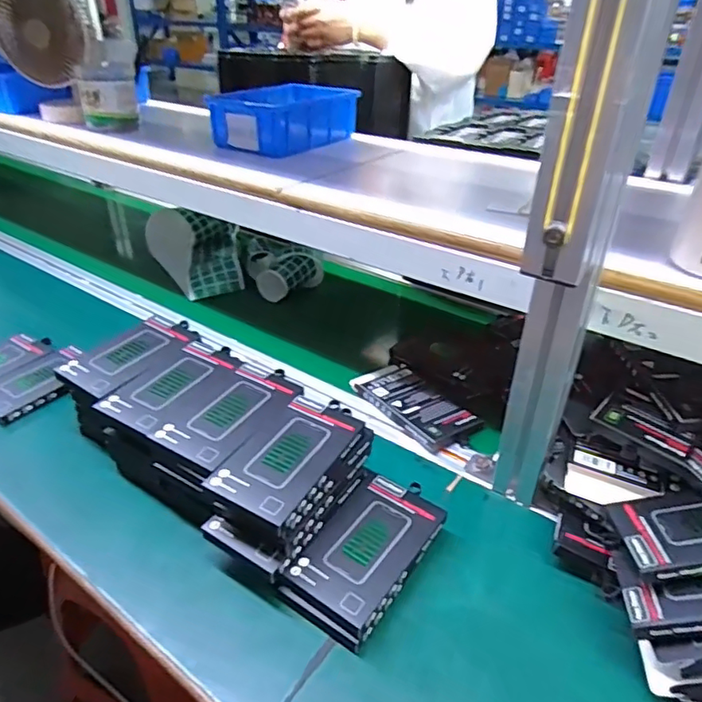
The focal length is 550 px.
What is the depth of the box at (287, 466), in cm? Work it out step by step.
Endpoints: (344, 409), (236, 529)
Physical size ≈ 14.0 cm
Size in the image = √((344 - 236)² + (529 - 409)²) = 161 px
Distance from the camera = focal length × physical size / size in the image = 550 × 14.0 / 161 = 47.8 cm
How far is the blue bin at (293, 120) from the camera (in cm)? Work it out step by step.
Endpoints: (210, 130), (357, 111)
Physical size ≈ 21.1 cm
Size in the image = √((357 - 210)² + (130 - 111)²) = 148 px
Distance from the camera = focal length × physical size / size in the image = 550 × 21.1 / 148 = 78.4 cm
